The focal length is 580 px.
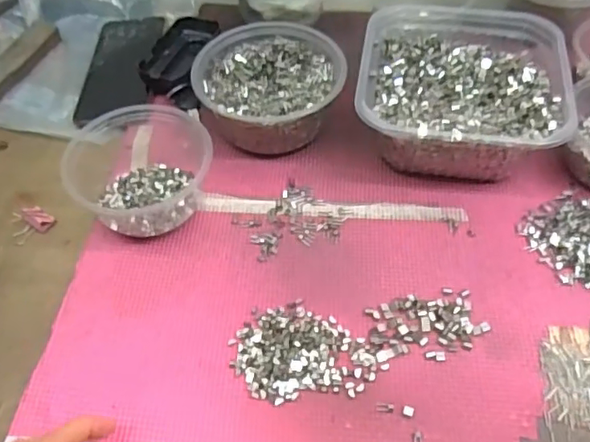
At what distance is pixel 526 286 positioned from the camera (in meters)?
0.450

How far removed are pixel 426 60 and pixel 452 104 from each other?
2.14 inches

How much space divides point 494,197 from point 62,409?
1.239 feet

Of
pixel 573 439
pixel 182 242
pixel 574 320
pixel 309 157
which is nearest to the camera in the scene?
pixel 573 439

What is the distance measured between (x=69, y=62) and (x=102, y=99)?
0.229 ft

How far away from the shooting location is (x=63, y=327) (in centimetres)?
44.1

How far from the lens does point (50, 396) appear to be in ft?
1.326

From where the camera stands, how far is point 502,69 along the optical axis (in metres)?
0.531

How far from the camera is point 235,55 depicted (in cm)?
55.7

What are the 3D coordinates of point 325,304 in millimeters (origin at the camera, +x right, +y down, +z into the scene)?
(23, 64, 443)

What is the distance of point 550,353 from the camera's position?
41.6 centimetres

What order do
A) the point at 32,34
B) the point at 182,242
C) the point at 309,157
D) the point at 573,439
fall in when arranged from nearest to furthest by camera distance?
the point at 573,439 < the point at 182,242 < the point at 309,157 < the point at 32,34

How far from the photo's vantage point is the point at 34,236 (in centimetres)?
50.1

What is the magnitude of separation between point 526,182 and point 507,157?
1.97 inches

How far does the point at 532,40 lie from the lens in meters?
0.530

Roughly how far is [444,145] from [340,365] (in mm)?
192

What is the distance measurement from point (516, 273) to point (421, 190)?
10.6 centimetres

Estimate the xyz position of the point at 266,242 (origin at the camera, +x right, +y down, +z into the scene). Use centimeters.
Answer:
(-2.3, 1.7, 47.8)

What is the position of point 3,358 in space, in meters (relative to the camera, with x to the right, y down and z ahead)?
(-0.217, 0.102, 0.435)

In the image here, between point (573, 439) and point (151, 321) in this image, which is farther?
point (151, 321)

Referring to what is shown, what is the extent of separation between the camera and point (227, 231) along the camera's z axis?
0.487 meters

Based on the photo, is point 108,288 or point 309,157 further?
point 309,157
